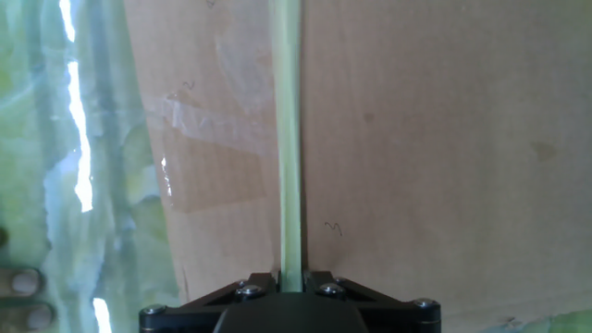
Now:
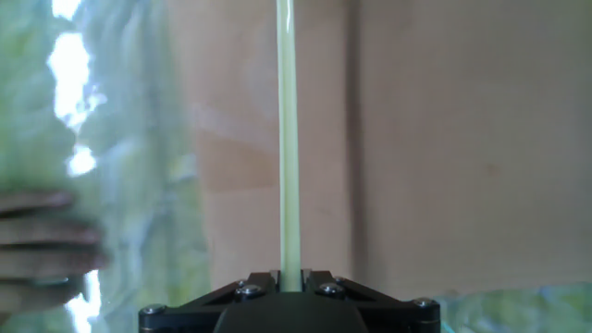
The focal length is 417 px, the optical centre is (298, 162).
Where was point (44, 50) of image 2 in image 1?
out of view
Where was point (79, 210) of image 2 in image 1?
[10, 253]
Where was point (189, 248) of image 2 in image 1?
[157, 292]
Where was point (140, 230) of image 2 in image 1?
[91, 273]
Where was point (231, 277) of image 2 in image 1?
hidden
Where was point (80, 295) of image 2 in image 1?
out of view
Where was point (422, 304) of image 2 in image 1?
on the gripper
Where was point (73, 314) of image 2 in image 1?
out of view
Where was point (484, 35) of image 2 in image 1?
out of view
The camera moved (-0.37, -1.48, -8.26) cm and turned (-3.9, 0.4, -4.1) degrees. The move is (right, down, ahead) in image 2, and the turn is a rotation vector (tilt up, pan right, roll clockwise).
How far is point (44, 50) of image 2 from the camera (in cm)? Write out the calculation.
Same point in image 1: out of view, so can't triangulate
Estimated depth: about 33.9 cm
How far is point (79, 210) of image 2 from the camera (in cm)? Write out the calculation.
Same point in image 1: (10, 253)
Lens distortion: small
Without the rotation = (10, 253) rotated by (3.9, -0.4, 4.1) degrees = (4, 203)
Shift in x = 4 - 79 = -75 px
Pixels from centre = 4 - 298 = -294 px
Depth = (focal length * move right - pixels from centre * move ahead) / shift = (417 * (-0.37) - (-294) * (-8.26)) / (-75) = (-154.29 - 2428.44) / (-75) = -2582.73 / (-75) = 34.4 cm
